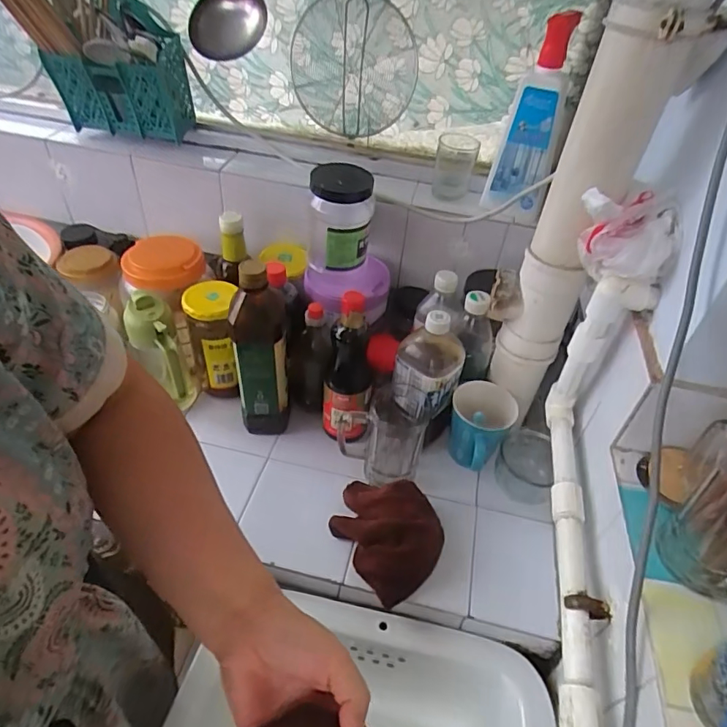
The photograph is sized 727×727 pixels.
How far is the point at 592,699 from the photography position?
1.396 ft

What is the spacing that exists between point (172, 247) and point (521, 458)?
1.945 feet

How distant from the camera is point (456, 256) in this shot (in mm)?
756

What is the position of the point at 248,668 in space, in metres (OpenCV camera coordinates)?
(-0.077, 0.203, 0.338)

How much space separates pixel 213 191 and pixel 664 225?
0.621m

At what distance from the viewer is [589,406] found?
63.7 centimetres

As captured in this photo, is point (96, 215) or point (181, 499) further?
point (96, 215)

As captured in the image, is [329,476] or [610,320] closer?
[610,320]

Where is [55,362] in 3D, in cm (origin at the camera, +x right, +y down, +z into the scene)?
(-18.5, -0.1, 30.5)

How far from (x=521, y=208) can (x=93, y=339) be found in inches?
22.08

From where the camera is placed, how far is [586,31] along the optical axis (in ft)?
2.075

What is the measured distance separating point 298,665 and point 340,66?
72.5cm

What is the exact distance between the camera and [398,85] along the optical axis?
724mm

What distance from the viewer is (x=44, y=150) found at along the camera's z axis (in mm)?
828

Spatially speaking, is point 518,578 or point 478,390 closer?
point 518,578

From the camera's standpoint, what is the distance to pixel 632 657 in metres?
0.419

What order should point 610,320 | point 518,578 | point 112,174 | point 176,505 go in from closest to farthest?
1. point 176,505
2. point 610,320
3. point 518,578
4. point 112,174

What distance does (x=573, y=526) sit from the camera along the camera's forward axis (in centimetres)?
54.6

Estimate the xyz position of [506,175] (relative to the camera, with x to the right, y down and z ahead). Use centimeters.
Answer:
(19.5, -25.6, 69.2)

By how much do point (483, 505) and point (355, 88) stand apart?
2.033ft

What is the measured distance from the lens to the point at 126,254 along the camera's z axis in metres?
0.736

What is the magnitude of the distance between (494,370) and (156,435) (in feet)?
1.592

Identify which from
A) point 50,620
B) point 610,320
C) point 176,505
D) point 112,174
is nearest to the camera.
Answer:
point 50,620
